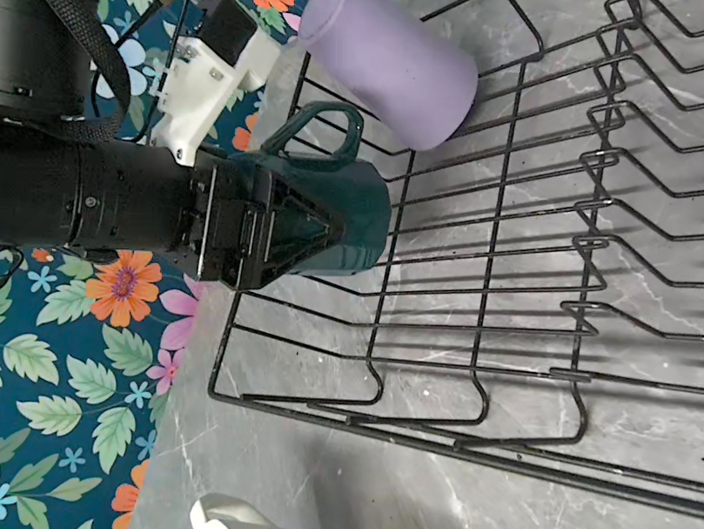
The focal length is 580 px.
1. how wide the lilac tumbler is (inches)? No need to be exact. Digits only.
3
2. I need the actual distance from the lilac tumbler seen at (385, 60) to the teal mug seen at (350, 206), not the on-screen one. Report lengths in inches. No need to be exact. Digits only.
4
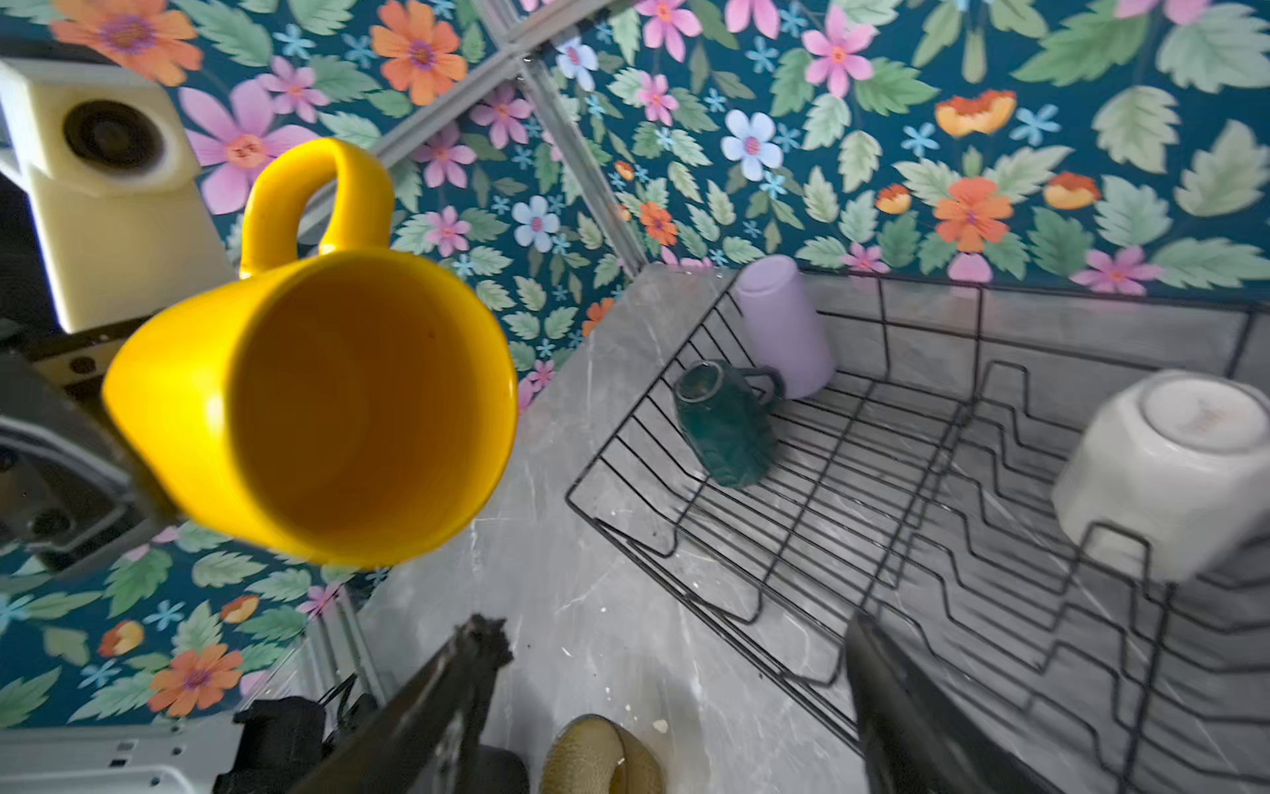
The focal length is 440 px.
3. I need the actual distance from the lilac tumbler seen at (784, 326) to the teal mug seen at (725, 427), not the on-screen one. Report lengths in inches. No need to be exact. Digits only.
4
